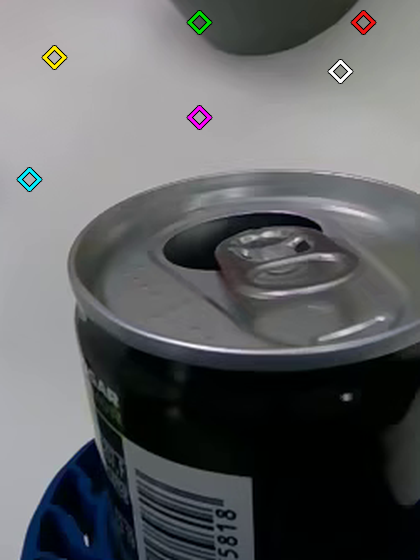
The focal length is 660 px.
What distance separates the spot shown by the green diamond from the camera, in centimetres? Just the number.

46.9

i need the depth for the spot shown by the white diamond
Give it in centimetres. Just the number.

44.0

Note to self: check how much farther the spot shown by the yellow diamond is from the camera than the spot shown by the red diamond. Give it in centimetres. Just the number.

13.3

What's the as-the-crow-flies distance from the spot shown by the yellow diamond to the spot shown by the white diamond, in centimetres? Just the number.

27.2

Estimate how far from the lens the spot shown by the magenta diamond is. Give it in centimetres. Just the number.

47.8

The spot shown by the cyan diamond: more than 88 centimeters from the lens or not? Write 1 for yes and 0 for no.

0

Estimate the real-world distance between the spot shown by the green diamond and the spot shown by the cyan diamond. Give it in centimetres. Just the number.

18.2

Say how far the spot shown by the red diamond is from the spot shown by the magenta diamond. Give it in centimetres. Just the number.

13.7

